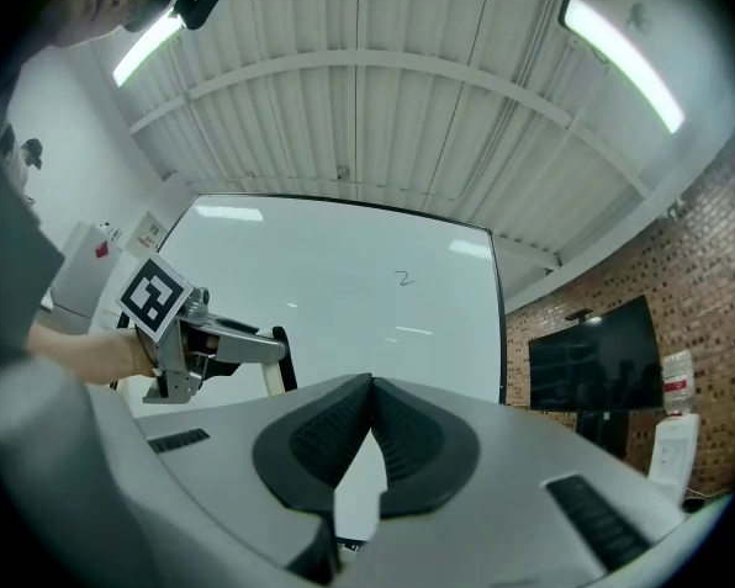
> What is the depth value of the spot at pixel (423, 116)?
Approximately 92.0 cm.
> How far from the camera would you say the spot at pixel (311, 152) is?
About 133.1 cm.
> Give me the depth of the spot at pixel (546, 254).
The depth is 158.8 cm.
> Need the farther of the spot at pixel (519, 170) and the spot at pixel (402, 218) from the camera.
Probably the spot at pixel (519, 170).
